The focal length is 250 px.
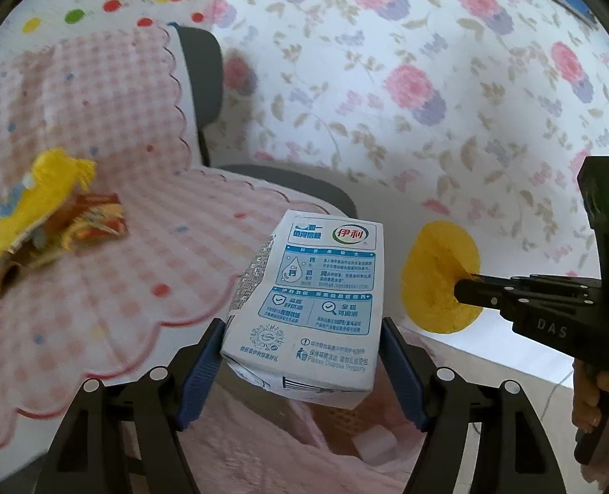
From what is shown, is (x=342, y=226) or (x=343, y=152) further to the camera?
(x=343, y=152)

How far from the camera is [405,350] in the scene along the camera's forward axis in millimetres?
87

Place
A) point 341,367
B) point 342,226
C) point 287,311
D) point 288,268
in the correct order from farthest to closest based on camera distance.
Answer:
1. point 342,226
2. point 288,268
3. point 287,311
4. point 341,367

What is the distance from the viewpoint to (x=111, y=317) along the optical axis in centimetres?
14.8

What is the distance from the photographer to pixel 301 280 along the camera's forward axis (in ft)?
0.415

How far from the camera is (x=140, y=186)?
405mm

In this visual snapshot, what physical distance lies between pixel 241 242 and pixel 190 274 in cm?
6.6

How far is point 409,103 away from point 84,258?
643mm

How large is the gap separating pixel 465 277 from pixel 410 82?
19.75 inches

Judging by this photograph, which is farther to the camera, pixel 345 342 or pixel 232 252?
pixel 232 252

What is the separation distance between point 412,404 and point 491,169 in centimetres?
59.5

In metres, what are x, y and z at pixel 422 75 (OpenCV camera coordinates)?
(0.264, -0.387, 0.427)

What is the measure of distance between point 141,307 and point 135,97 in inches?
15.92

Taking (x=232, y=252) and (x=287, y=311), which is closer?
(x=287, y=311)

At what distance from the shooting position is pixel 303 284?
124 millimetres

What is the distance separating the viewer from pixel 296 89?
577 millimetres

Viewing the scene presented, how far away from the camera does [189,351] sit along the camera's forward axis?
0.283ft

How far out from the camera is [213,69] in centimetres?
43.0

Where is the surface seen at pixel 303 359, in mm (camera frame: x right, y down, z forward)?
(0, 44, 93)

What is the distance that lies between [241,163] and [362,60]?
0.485m

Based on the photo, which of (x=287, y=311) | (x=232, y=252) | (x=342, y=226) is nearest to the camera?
(x=287, y=311)

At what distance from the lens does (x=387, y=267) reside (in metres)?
0.705

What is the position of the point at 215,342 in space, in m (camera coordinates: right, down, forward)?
(-0.037, 0.040, 0.097)
